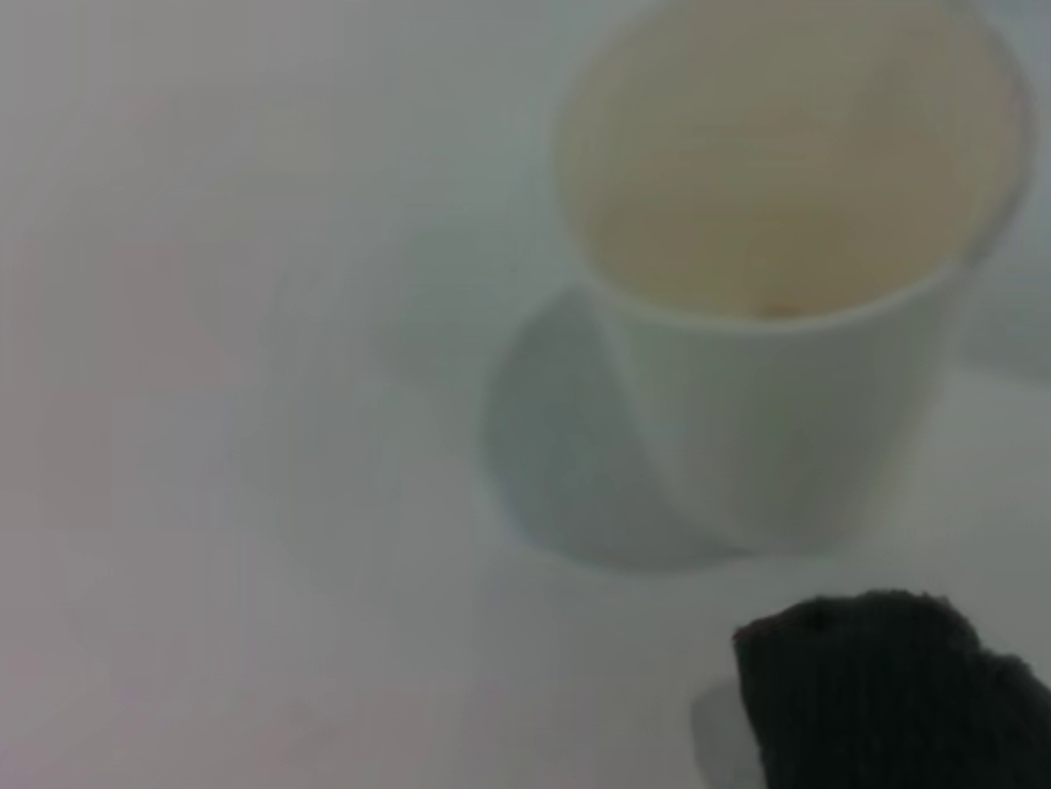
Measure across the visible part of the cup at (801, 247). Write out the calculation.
True size ~ 6.5 cm
Edges: (557, 141), (957, 315)
Apparent size = sqrt((957 - 557)**2 + (315 - 141)**2) = 436 px
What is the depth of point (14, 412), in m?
0.28
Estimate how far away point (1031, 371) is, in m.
0.27
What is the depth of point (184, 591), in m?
0.26
